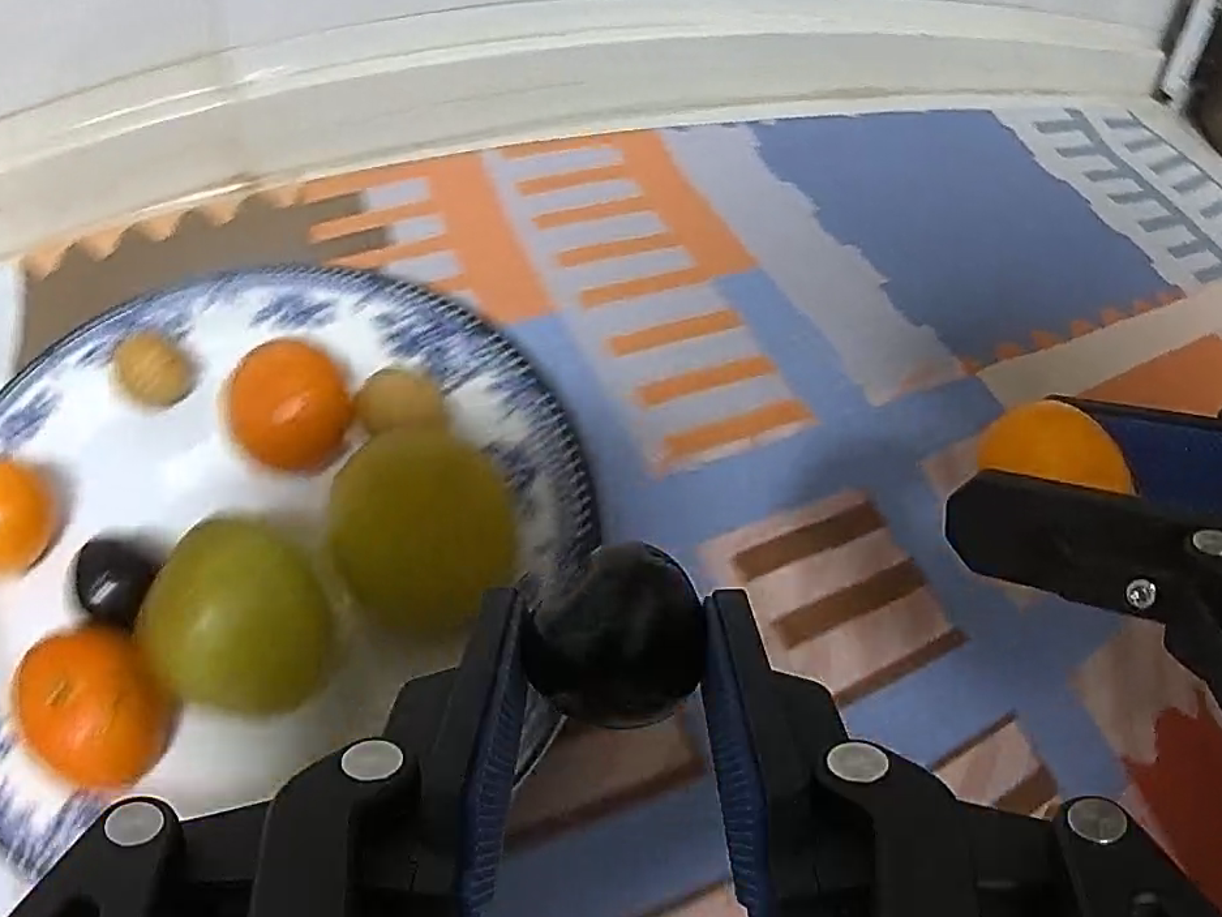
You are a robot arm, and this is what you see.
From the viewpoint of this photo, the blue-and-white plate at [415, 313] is 0.260 metres away.
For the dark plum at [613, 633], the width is 0.027 metres.
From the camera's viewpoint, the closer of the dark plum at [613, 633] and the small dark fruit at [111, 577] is the dark plum.
